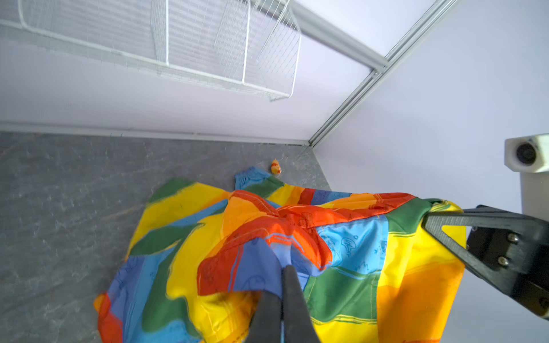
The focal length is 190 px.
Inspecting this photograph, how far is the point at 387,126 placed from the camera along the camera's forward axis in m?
0.666

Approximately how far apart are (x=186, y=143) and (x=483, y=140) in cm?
79.5

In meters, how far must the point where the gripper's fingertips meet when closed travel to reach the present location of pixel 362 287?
0.090

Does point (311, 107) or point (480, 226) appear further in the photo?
point (311, 107)

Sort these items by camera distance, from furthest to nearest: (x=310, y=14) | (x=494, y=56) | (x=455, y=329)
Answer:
1. (x=455, y=329)
2. (x=494, y=56)
3. (x=310, y=14)

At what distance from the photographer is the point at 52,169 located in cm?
37.6

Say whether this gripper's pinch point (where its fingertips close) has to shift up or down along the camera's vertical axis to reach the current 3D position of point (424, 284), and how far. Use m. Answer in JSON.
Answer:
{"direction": "down", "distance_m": 0.039}

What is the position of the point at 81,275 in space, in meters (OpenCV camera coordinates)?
(-0.330, 0.170, 0.325)

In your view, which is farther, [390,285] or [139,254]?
[139,254]

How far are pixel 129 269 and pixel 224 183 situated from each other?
0.912ft

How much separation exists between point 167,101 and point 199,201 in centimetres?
25.6

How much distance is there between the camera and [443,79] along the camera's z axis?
55.0cm

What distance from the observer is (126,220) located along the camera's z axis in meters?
0.394

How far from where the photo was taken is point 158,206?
424 mm

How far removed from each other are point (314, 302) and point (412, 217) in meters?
0.102

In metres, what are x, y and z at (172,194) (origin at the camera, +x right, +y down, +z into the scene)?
(-0.243, 0.056, 0.449)

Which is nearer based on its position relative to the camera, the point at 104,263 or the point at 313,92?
the point at 104,263

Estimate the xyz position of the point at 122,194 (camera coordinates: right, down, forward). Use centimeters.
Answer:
(-33.2, 5.3, 41.3)

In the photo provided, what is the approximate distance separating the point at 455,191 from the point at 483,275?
0.516 metres

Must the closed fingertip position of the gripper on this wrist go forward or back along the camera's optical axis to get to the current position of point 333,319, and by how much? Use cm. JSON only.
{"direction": "forward", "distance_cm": 5.6}

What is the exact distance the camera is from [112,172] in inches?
16.70

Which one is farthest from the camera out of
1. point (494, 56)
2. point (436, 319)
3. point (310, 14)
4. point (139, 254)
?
point (494, 56)

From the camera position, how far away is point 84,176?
0.396 metres

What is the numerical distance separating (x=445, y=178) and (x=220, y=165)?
655mm

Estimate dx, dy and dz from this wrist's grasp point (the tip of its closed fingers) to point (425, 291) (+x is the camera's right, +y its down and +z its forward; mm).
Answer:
(122, 43, 63)

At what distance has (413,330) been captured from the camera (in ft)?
0.494

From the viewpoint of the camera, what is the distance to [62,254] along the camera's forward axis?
0.326 metres
